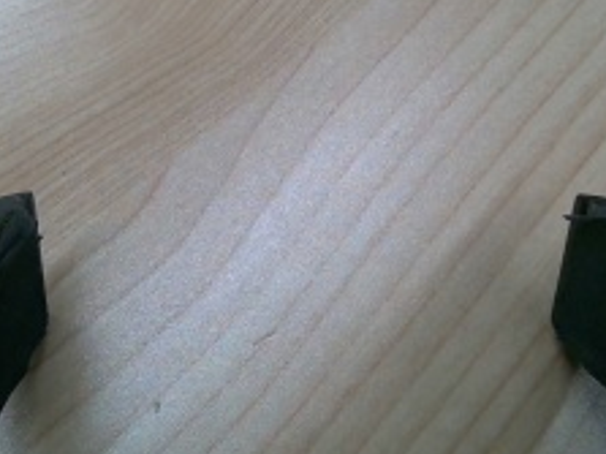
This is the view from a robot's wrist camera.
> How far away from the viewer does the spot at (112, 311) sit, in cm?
9.7 cm
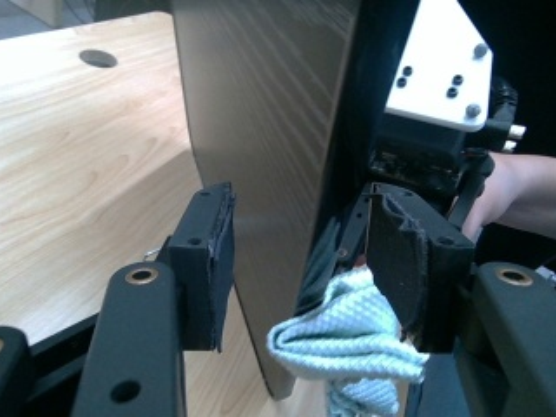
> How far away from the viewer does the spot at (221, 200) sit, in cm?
9.9 cm
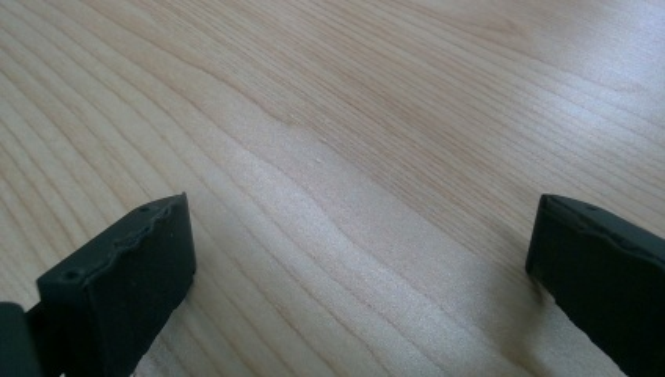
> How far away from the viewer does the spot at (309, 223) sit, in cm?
10.1 cm
